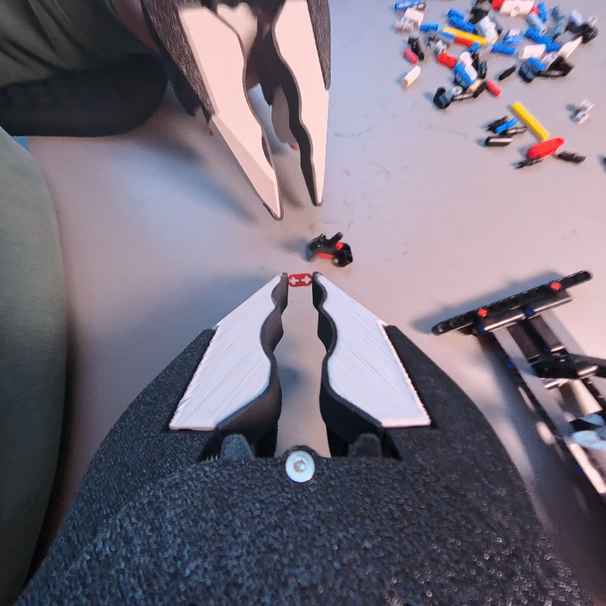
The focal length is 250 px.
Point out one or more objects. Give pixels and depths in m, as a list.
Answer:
- small red connector (299,280): 0.151 m

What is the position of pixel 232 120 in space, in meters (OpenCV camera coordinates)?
(-0.038, -0.099, 0.138)

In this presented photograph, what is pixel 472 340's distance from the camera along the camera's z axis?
16.5 cm

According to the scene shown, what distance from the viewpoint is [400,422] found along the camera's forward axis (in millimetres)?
64

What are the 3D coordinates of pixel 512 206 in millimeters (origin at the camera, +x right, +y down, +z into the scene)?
(154, -70, 186)

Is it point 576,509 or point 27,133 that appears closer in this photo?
point 576,509

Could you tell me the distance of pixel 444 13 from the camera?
9.50 inches

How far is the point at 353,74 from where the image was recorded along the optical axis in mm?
229

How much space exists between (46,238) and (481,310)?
0.296 meters

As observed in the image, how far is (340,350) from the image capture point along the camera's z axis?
0.086 metres

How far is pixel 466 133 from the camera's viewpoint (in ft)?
0.674

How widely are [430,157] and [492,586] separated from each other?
240mm

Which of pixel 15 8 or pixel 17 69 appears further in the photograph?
pixel 17 69

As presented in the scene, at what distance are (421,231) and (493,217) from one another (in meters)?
0.053

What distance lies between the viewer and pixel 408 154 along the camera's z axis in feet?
0.670

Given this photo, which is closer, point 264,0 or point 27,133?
point 264,0

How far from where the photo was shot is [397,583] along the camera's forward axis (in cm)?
3.8

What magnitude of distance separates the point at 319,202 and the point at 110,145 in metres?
0.201
